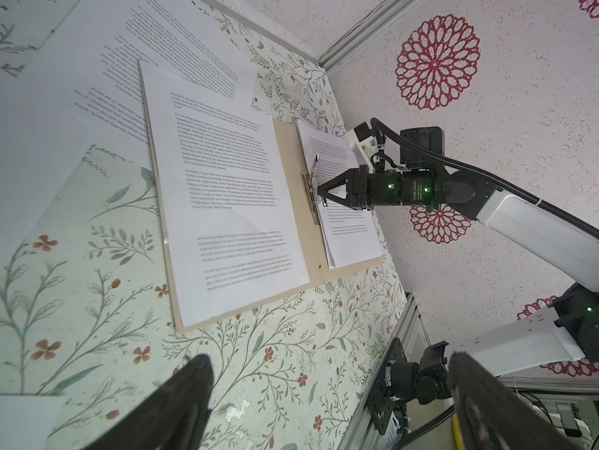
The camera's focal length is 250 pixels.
**How far would my fingertips travel in a straight line to get to the bare tan folder? (in mm) Return JSON.**
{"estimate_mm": 380}

**Is the fingertip distance to the sheet near <227, 219> shorter than 200 millimetres? Return JSON.**
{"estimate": false}

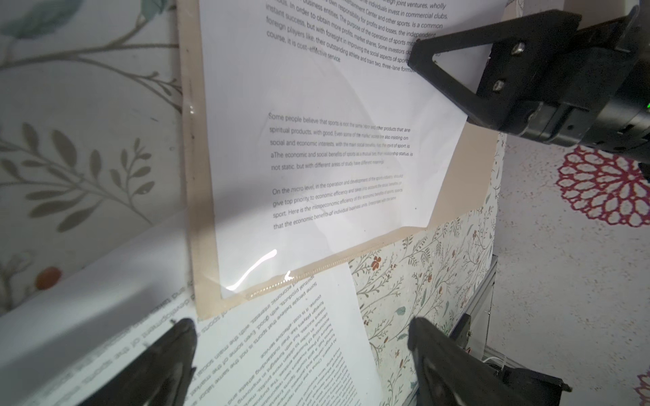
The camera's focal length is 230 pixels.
**How far would my fingertips travel in a straight line to get to the top sheet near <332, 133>? (in mm) Return JSON.**
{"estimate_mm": 112}

